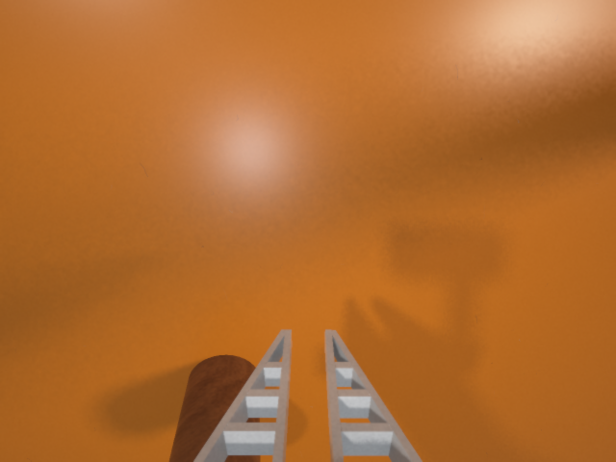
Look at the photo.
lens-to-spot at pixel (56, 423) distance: 22.6 centimetres
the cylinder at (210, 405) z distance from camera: 18.7 centimetres
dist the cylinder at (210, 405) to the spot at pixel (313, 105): 17.1 centimetres
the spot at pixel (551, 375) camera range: 27.6 centimetres
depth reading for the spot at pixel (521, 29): 16.6 centimetres
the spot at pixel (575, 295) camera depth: 24.4 centimetres
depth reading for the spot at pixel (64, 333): 20.0 centimetres
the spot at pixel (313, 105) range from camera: 16.7 centimetres
